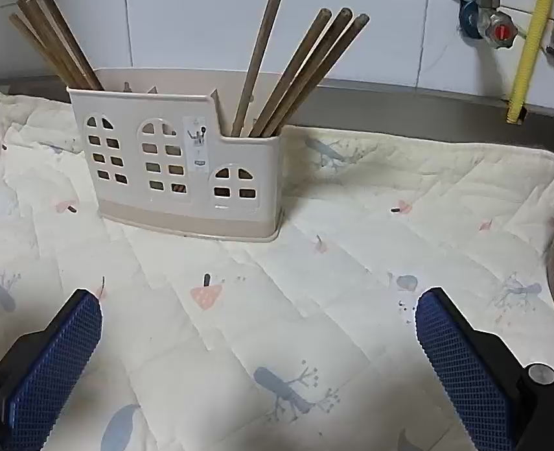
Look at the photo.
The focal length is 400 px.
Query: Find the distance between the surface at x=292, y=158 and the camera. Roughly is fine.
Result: 17 inches
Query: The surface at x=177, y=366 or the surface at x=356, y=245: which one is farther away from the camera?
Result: The surface at x=356, y=245
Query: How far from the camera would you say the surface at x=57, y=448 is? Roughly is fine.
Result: 8 inches
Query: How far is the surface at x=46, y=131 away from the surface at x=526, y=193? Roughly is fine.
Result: 23 inches
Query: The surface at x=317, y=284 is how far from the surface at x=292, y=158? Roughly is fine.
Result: 6 inches
